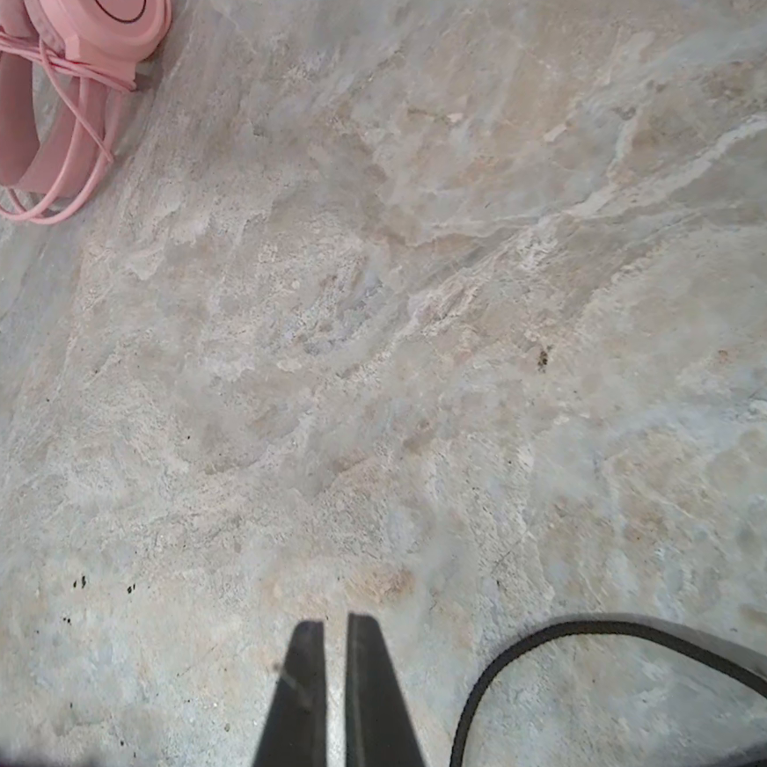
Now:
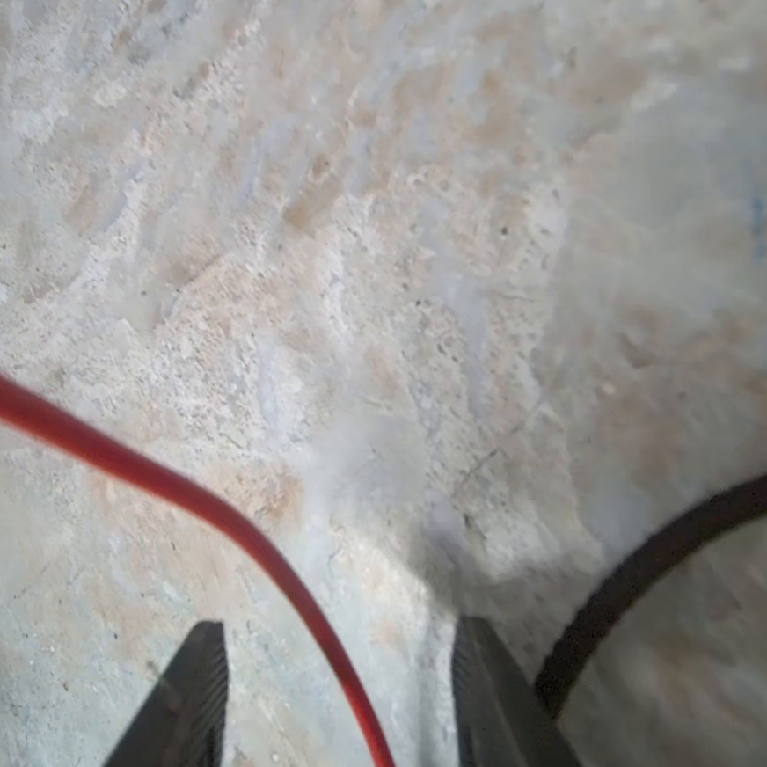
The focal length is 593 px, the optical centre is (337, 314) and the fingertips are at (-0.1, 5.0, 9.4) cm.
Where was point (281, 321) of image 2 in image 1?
[401, 493]
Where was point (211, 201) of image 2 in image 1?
[359, 431]
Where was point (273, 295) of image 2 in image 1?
[397, 480]
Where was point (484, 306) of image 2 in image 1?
[502, 491]
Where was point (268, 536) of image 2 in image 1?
[393, 603]
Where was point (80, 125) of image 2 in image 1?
[264, 377]
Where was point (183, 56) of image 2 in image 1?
[342, 358]
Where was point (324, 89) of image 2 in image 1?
[426, 390]
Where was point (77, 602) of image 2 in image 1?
[243, 667]
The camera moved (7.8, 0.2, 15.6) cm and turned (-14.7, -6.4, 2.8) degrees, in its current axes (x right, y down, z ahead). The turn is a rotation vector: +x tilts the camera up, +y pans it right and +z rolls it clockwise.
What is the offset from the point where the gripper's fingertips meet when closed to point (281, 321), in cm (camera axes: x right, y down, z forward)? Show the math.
Match in image 1: (401, 493)
Lens distortion: small
Corrected for the turn = (401, 493) rotated by (14.7, 6.4, -2.8) degrees = (470, 333)
Parallax in x = 470 − 281 = 189 px
Pixels from centre = 470 − 337 = 133 px
Depth = (focal length × move right − pixels from centre × move ahead) / parallax = (593 × 7.8 − 133 × 15.6) / 189 = (4625.4 − 2074.8) / 189 = 2550.6 / 189 = 13.5 cm
Right of the camera = (x − centre x) × depth / focal length = (281 − 337) × 13.5 / 593 = -1.3 cm
Down from the camera = (y − centre y) × depth / focal length = (321 − 314) × 13.5 / 593 = 0.2 cm
From the fingertips = (right, down, depth) − fingertips = (-1.3, 0.2, 13.5) − (-0.1, 5.0, 9.4) = (-1.2, -4.8, 4.1) cm
Between the fingers? no
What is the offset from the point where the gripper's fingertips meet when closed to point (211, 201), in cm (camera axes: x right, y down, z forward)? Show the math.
Match in image 1: (359, 431)
Lens distortion: small
Corrected for the turn = (359, 431) rotated by (14.7, 6.4, -2.8) degrees = (427, 275)
Parallax in x = 427 − 211 = 216 px
Pixels from centre = 427 − 337 = 90 px
Depth = (focal length × move right − pixels from centre × move ahead) / parallax = (593 × 7.8 − 90 × 15.6) / 216 = (4625.4 − 1404) / 216 = 3221.4 / 216 = 14.9 cm
Right of the camera ≈ -3.2 cm
Down from the camera ≈ -2.7 cm
From the fingertips = (right, down, depth) − fingertips = (-3.2, -2.7, 14.9) − (-0.1, 5.0, 9.4) = (-3.1, -7.7, 5.5) cm
Between the fingers? no
